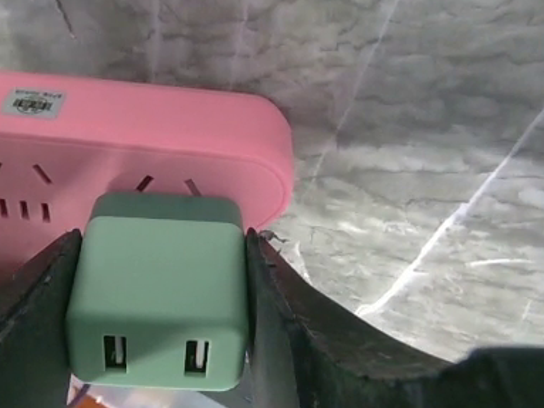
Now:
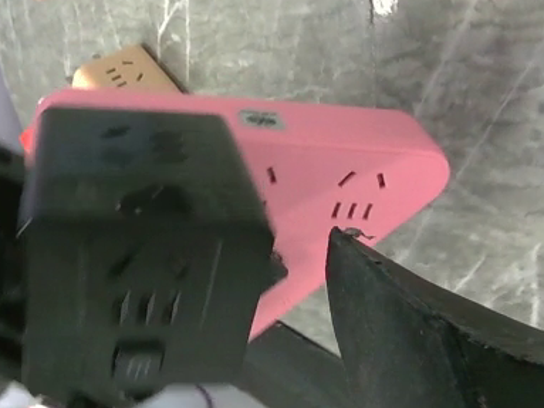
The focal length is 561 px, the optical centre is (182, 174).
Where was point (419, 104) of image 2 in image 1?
hidden
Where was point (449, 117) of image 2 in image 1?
hidden
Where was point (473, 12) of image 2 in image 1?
[160, 22]
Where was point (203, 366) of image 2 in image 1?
moved
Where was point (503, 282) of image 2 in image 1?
hidden
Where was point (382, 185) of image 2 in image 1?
moved
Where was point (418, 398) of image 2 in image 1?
on the gripper
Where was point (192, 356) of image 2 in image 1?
moved
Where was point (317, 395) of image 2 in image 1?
hidden
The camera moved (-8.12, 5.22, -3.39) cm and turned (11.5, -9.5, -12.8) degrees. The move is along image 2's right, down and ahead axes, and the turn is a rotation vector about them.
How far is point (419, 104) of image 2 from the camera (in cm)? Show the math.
Same point in image 1: hidden, so can't triangulate
Depth ≈ 24.4 cm
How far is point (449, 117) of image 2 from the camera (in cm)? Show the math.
Same point in image 1: hidden, so can't triangulate
Depth ≈ 23.6 cm
